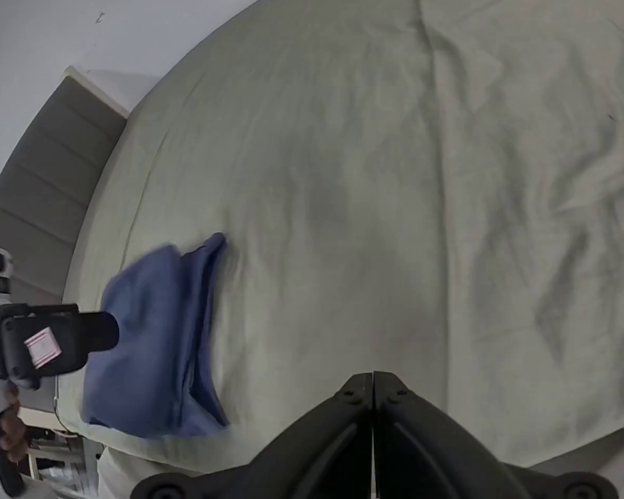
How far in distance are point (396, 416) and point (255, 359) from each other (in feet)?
0.546

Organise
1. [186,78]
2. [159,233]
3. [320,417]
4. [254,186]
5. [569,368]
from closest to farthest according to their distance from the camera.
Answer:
[320,417], [569,368], [254,186], [159,233], [186,78]

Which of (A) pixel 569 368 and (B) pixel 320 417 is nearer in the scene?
(B) pixel 320 417

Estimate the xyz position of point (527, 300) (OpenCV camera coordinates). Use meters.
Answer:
(0.117, 0.028, 0.132)

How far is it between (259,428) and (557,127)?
1.014ft

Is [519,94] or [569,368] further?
[519,94]

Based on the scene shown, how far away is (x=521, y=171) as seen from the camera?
0.155m

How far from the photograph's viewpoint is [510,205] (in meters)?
0.154

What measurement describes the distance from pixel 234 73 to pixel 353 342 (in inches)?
19.98

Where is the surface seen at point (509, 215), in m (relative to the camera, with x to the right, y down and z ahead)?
(0.118, -0.021, 0.152)

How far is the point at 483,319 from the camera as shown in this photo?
0.468 feet

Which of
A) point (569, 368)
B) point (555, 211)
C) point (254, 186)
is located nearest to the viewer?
point (569, 368)

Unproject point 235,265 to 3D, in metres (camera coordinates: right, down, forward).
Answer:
(-0.069, 0.014, 0.263)

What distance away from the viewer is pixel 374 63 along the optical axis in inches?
10.71

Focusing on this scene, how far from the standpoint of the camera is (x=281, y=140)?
0.296m

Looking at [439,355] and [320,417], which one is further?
[439,355]

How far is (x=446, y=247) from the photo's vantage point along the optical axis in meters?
0.168

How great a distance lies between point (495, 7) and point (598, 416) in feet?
1.317

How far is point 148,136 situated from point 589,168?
2.580 feet

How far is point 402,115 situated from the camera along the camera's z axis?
0.223m

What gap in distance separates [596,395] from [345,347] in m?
0.153

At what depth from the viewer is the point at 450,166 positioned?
7.27 inches

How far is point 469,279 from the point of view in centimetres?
15.4
